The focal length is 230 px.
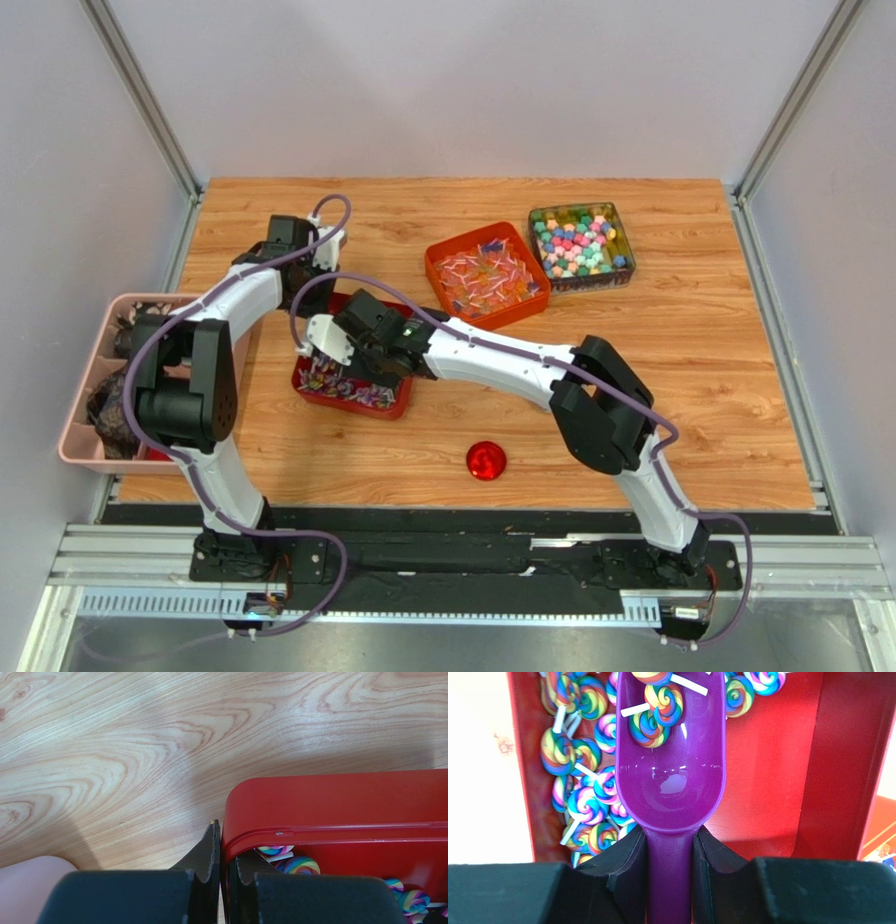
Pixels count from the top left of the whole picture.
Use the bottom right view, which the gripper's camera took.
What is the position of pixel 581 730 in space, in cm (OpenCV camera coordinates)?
(-6.3, -4.7, 16.0)

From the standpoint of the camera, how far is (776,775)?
0.20 meters

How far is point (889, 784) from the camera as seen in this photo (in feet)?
0.83

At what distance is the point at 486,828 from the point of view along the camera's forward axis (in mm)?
172

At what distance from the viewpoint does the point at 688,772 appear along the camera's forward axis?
0.13 m

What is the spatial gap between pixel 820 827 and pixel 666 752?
0.481 feet

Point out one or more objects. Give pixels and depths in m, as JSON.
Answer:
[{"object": "purple scoop", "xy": [674, 777], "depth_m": 0.132}]

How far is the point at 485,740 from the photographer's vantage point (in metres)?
0.15

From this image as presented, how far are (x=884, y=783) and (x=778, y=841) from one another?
157 millimetres

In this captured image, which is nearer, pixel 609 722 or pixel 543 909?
pixel 543 909

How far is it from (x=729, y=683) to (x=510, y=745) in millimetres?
156

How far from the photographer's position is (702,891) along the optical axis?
70mm

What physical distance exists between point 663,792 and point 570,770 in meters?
0.07

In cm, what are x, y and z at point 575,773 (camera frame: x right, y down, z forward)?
(-6.4, -1.6, 15.5)

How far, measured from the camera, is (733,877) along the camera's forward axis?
0.04m

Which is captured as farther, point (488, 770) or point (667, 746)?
point (488, 770)

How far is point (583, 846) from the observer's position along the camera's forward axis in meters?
0.17

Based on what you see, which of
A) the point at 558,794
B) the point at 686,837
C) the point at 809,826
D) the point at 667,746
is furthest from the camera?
the point at 809,826
